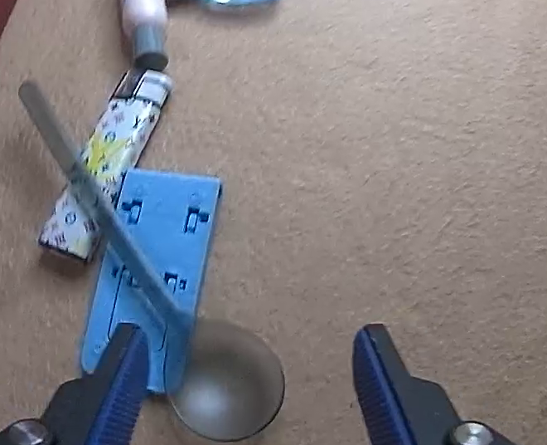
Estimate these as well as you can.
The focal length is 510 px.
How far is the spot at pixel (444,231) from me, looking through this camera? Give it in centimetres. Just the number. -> 18.2
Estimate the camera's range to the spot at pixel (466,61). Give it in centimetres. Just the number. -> 21.1
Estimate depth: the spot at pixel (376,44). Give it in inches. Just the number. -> 8.5
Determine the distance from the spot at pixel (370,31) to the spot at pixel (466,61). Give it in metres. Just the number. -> 0.046
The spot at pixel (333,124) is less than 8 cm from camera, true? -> no
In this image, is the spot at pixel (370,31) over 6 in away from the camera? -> yes
